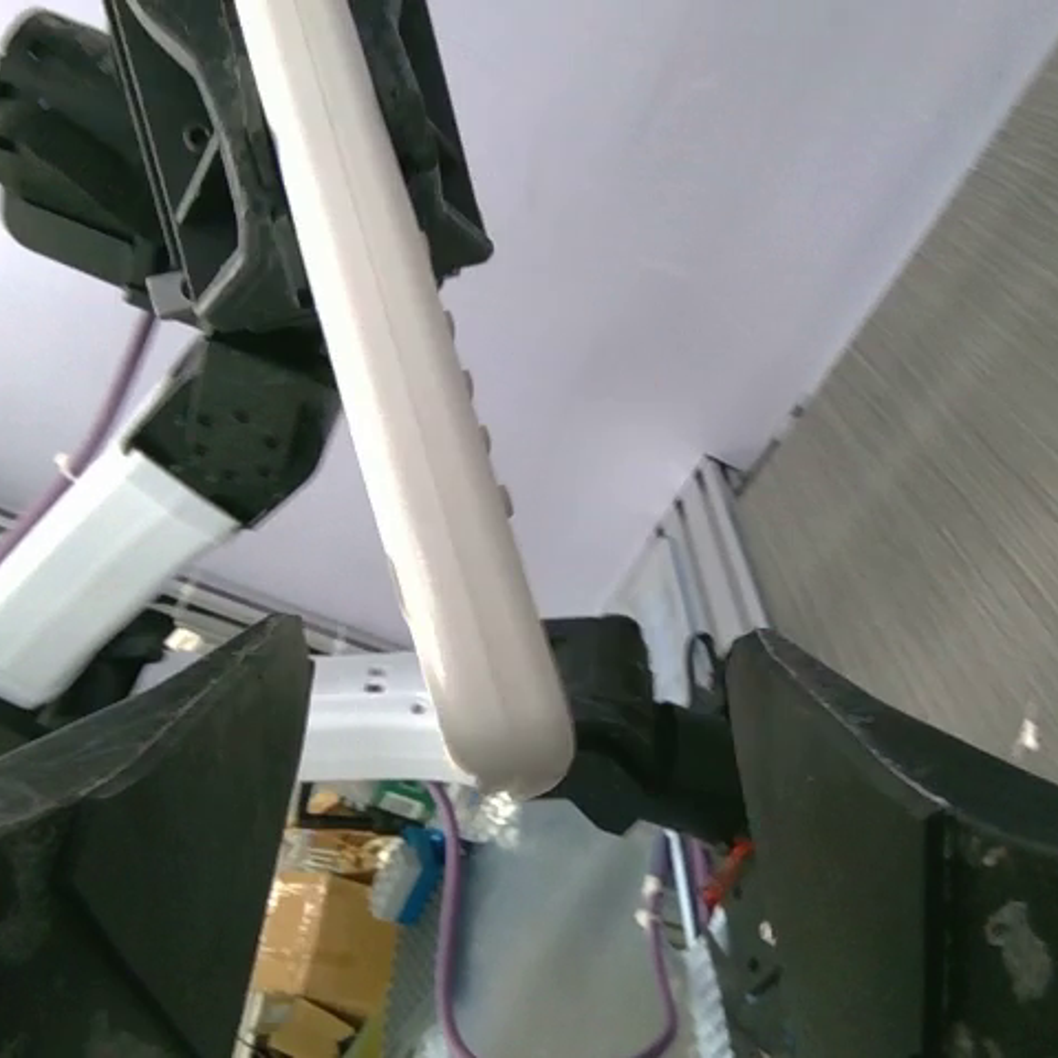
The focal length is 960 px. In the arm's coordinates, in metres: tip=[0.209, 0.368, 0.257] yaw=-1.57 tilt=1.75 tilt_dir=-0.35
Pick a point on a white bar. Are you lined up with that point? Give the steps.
White bar: pixel (437, 501)
Where the gripper would land, going straight down: right of the picture
Error right in the picture: about 0.024 m, after correcting for the viewing angle (in raw pixels, the point is left of the landing spot)
Error up in the picture: about -0.016 m
Picture right, in the arm's axes = (cos(yaw), sin(yaw)) = (cos(-1.57), sin(-1.57)) = (0.001, -1.000)
Picture up, in the arm's axes = (-sin(yaw), cos(yaw)) = (1.000, 0.001)
Move = error right * picture right + error up * picture up = 0.024 * (0.001, -1.000) + (-0.016) * (1.000, 0.001) = (-0.016, -0.024) m
New position = tip + move = (0.209, 0.368) + (-0.016, -0.024) = (0.193, 0.344) m
Length of the move = sqrt((-0.016)^2 + (-0.024)^2) = 0.029 m
Lined up (within 0.02 m)? 0.029 >= 0.02, so no
